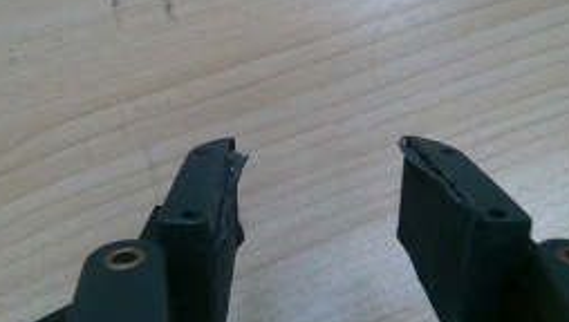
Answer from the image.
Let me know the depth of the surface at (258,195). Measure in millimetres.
Roughly 150 millimetres.
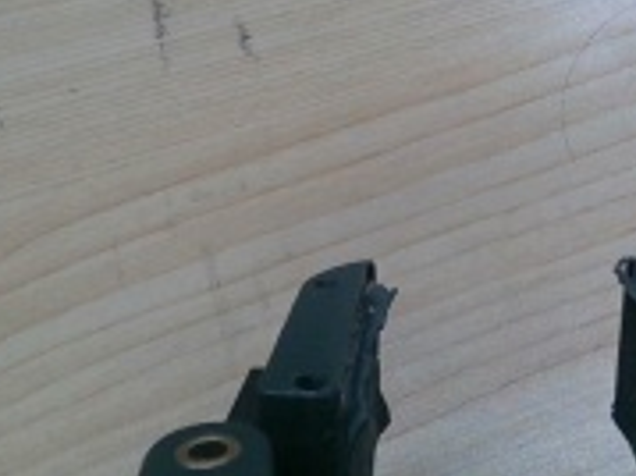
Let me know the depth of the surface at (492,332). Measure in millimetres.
Roughly 146 millimetres.
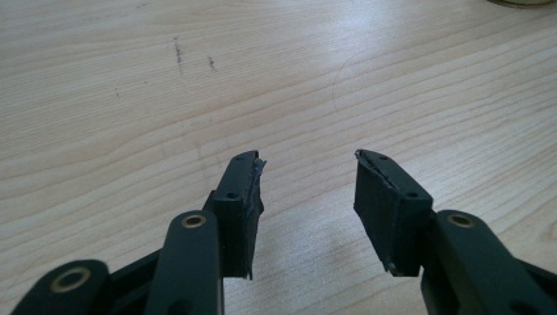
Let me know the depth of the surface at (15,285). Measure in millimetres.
Roughly 124 millimetres.
